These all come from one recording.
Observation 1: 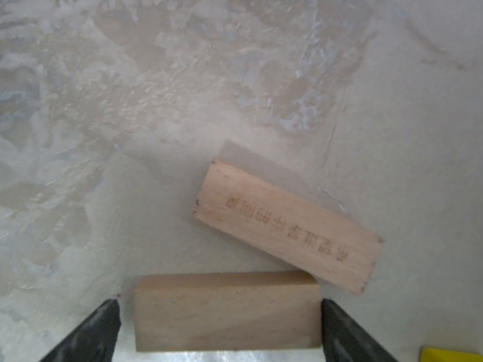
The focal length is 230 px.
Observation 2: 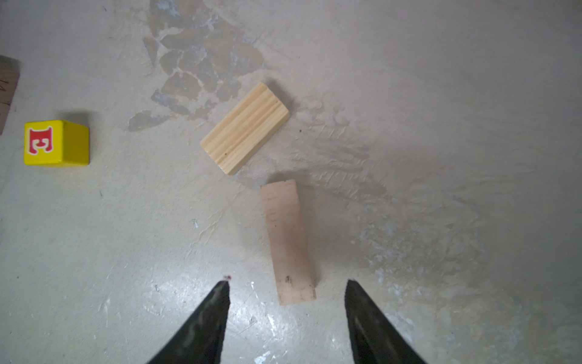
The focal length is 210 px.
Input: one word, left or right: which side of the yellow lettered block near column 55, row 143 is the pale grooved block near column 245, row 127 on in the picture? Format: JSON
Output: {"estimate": "right"}
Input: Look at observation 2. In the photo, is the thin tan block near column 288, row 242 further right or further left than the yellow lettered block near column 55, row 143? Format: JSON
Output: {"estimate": "right"}
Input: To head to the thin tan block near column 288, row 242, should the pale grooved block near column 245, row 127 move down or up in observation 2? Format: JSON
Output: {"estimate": "down"}
